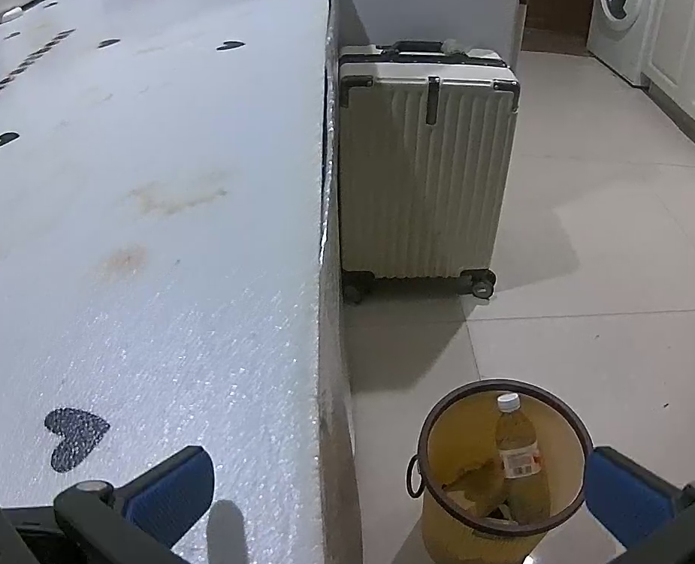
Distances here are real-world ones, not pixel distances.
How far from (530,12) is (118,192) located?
330.1cm

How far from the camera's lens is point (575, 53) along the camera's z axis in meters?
2.813

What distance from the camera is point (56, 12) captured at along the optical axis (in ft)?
2.465

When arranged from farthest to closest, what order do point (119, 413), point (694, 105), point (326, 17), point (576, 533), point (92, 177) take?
1. point (694, 105)
2. point (576, 533)
3. point (326, 17)
4. point (92, 177)
5. point (119, 413)

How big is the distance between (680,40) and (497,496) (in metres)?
2.189

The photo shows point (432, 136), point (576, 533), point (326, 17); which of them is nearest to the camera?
point (326, 17)

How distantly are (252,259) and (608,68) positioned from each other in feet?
10.016

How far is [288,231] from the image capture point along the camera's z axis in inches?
10.06

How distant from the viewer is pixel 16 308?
0.734ft

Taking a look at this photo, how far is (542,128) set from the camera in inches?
79.66

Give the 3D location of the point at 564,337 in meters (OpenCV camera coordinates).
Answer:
(0.494, 0.124, 1.208)

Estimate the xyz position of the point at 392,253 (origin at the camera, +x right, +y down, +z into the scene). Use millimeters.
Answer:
(99, -63, 1233)

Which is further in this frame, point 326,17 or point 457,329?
point 457,329

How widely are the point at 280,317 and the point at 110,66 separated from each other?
0.402 m

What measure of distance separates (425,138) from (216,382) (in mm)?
929

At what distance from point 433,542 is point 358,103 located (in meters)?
0.768

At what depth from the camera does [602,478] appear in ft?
0.390

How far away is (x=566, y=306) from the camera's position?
1.282 meters

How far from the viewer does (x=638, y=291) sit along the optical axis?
1.318m

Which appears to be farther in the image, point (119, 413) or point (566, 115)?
point (566, 115)

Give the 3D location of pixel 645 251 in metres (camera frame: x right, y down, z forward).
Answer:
(0.850, -0.100, 1.450)

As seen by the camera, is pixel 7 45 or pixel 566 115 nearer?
pixel 7 45

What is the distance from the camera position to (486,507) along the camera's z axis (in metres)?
0.799
